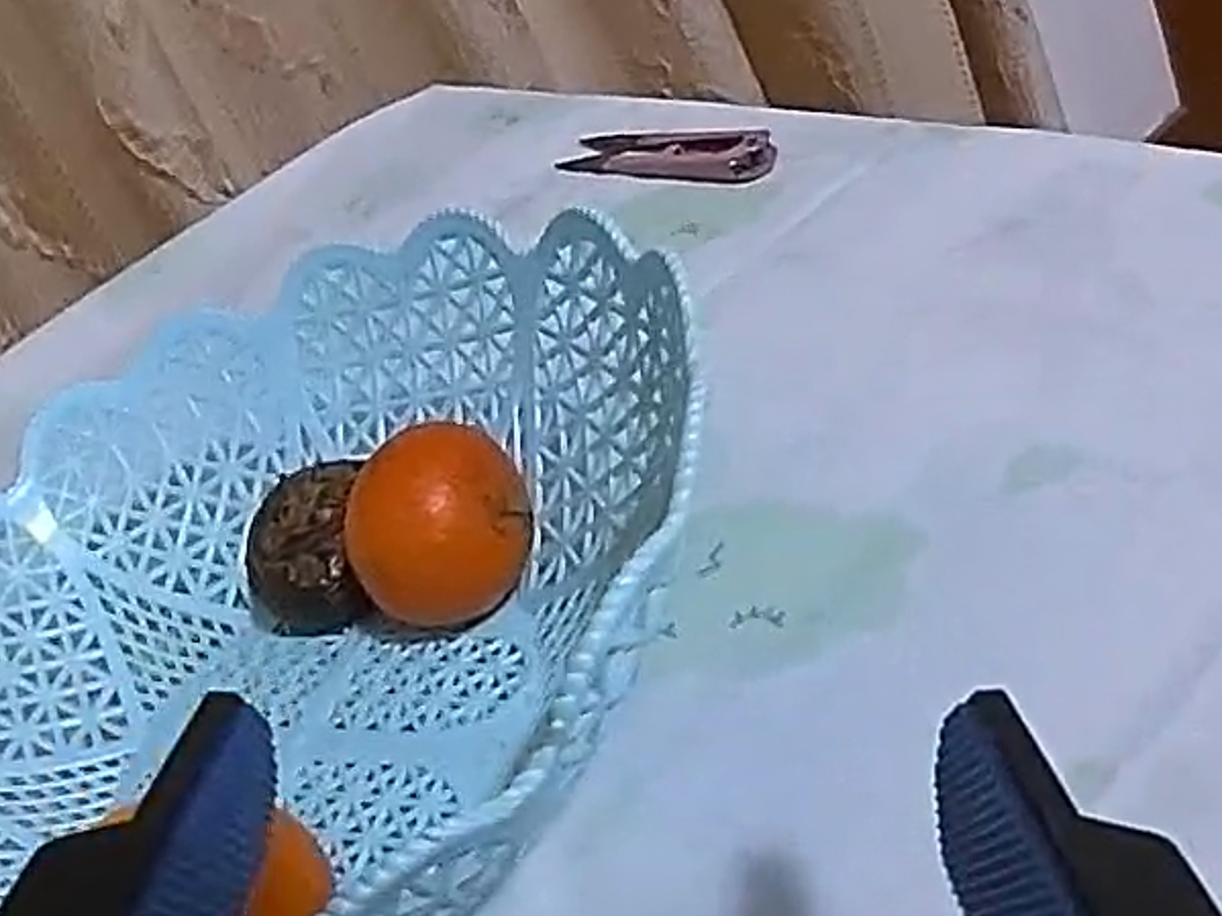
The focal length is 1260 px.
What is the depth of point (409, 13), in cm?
81.1
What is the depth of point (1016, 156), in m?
0.307
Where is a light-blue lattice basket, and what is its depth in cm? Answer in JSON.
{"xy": [23, 678], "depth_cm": 27.0}
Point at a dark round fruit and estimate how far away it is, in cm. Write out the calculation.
Position in the image: (296, 547)
Edge pixels: (298, 470), (310, 631)
Size in the image = √((310 − 298)² + (631 − 470)²) = 161 px
Physical size ≈ 3.5 cm
Depth = focal length × physical size ÷ size in the image = 1260 × 3.5 ÷ 161 = 27.4 cm
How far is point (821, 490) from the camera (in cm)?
23.7
